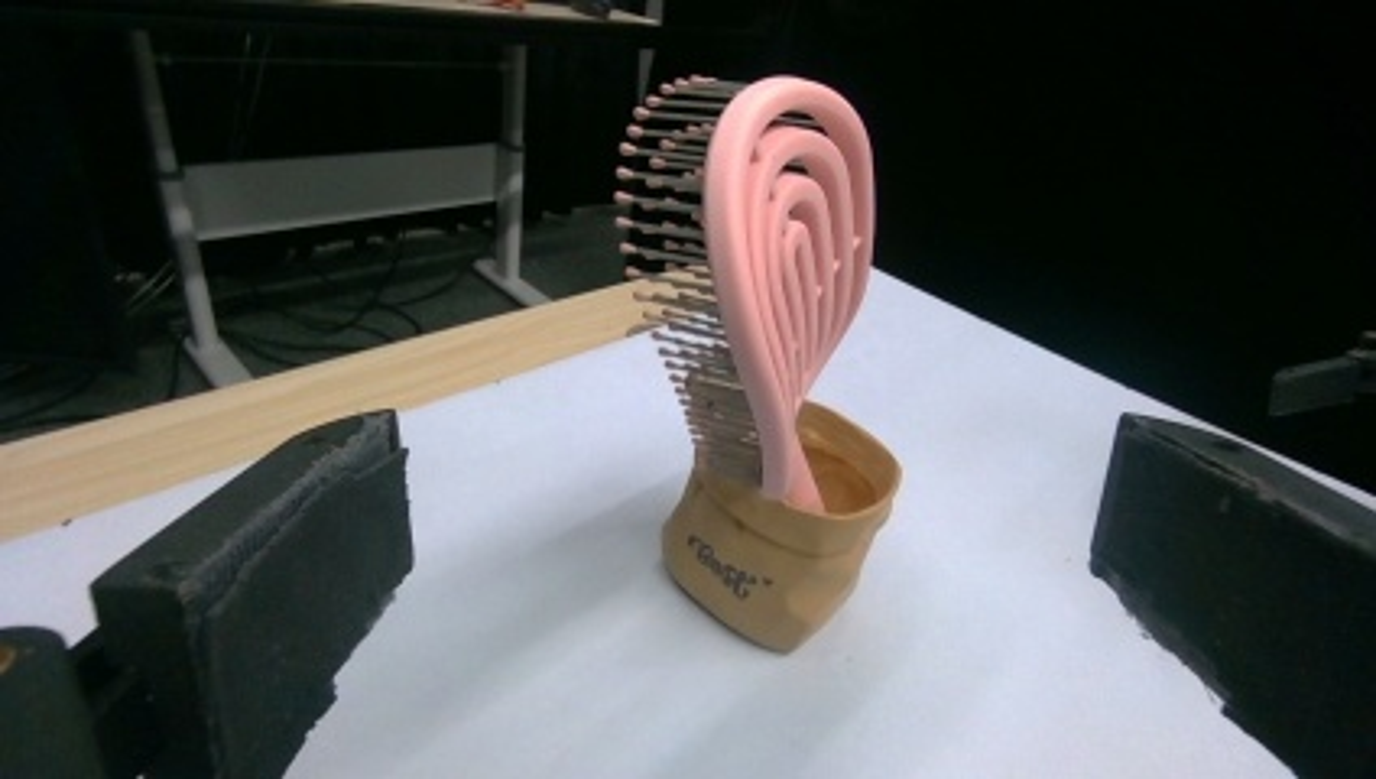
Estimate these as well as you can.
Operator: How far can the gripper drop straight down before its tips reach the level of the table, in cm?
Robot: I'd estimate 17 centimetres.
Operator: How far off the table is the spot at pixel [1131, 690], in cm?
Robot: It's 0 centimetres up.
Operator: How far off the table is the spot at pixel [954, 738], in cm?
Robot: Its height is 0 centimetres.
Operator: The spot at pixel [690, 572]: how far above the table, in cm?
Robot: Its height is 2 centimetres.
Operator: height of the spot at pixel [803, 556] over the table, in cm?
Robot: Its height is 6 centimetres.
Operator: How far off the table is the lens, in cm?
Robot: It's 23 centimetres up.
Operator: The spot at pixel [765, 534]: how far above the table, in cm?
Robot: It's 6 centimetres up.
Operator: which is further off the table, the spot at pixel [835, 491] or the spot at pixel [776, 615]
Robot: The spot at pixel [835, 491] is higher.
